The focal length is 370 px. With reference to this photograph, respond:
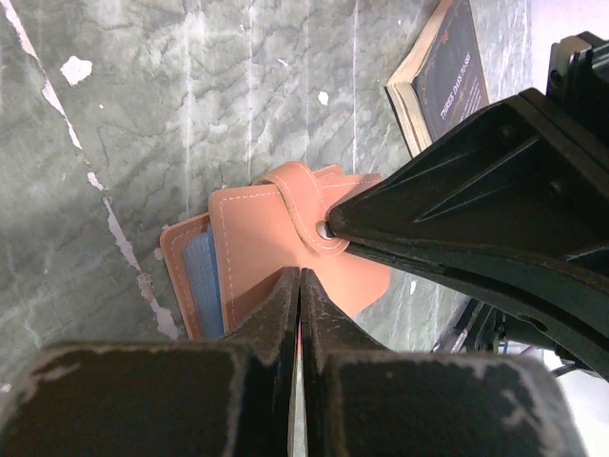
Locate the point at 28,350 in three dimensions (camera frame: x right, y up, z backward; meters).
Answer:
(-0.076, -0.033, -0.101)

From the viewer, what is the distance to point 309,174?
15.7 centimetres

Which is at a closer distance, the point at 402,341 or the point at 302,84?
the point at 302,84

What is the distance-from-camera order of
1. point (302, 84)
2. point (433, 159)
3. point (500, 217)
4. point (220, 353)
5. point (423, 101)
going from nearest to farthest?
1. point (220, 353)
2. point (500, 217)
3. point (433, 159)
4. point (302, 84)
5. point (423, 101)

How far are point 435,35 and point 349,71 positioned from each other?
0.09m

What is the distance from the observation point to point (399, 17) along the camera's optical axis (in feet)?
0.77

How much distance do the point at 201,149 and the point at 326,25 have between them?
0.10m

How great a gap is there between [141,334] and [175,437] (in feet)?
0.34

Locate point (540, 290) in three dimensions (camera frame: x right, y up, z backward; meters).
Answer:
(0.068, -0.017, -0.105)

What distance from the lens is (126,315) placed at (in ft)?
0.40

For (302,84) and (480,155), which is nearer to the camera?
(480,155)

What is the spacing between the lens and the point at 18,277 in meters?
0.10

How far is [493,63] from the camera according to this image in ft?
1.27

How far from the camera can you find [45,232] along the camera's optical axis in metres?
0.10

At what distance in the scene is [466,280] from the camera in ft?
0.42

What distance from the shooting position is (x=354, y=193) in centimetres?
17.5

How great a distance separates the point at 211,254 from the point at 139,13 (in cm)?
8.2

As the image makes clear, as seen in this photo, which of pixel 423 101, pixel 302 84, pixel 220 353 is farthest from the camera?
pixel 423 101

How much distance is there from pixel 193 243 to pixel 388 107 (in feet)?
0.52

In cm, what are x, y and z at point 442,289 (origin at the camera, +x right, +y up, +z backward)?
(12.2, -5.1, -32.4)

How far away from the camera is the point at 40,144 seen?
0.10 m

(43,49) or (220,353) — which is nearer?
(220,353)

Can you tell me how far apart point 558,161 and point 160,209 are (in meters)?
0.13
